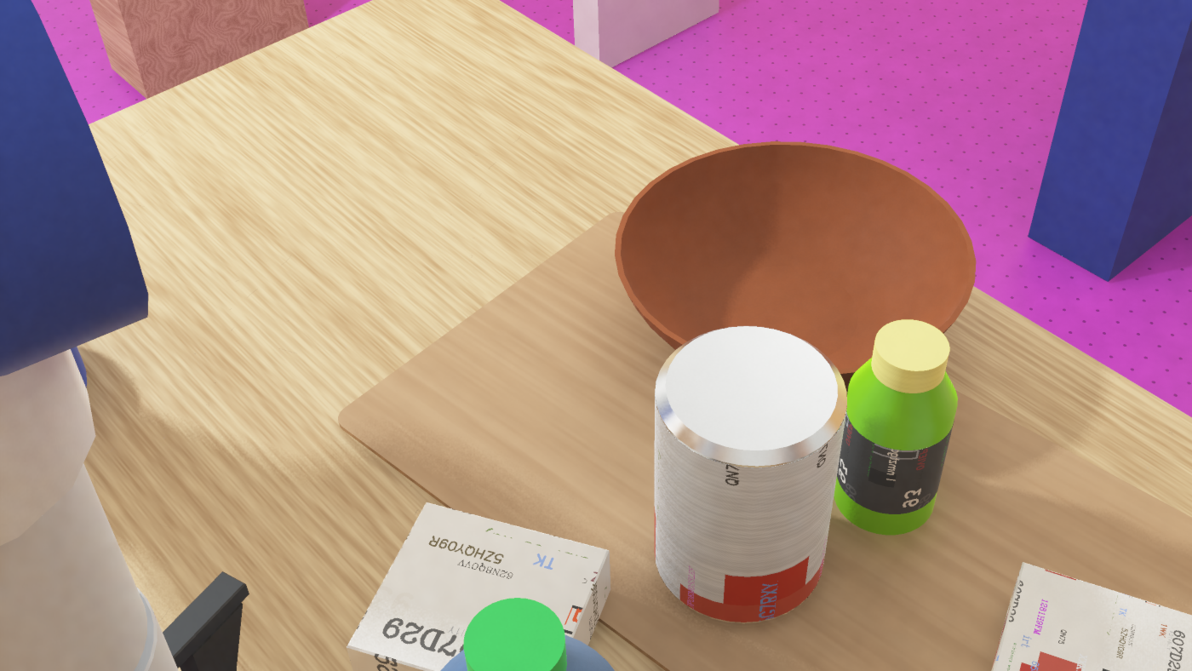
Distance of the can @ [745, 471] from the lens? [cm] Just the number.

49.8

Any idea how far the bottle @ [896, 430] is from the surface at [1164, 60]? [cm] Just the number.

148.5

Next: the surface at [1164, 60] or the bottle @ [896, 430], which is closer to the camera?

bottle @ [896, 430]

how far past the bowl @ [793, 248] is the surface at [87, 108], depth-wise
[cm] Just the number.

178.2

Report the depth value at the surface at [874, 249]. [cm] Just the number.

72.0

What is the depth value of the surface at [965, 301]? [cm] Just the number.

63.9

